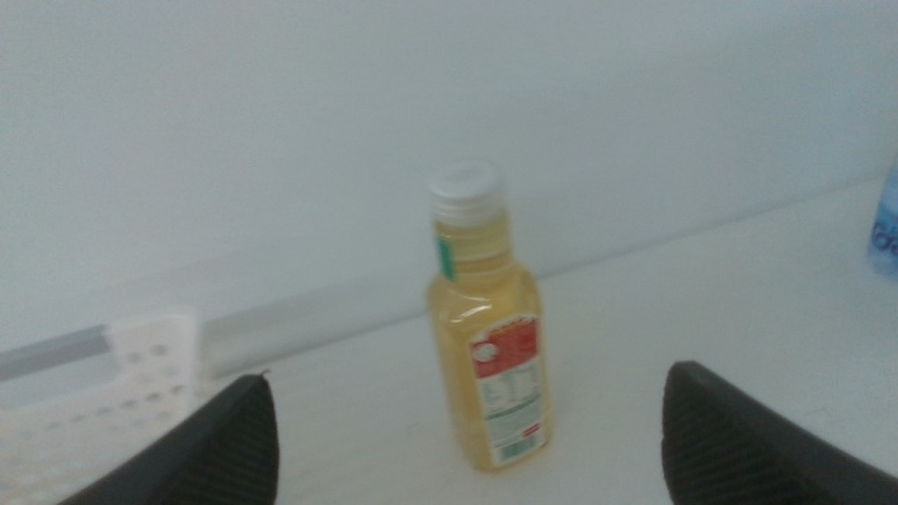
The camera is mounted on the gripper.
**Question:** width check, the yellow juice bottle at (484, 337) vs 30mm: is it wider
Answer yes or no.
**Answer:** Yes

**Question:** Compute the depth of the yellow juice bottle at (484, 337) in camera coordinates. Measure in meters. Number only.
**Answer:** 0.335

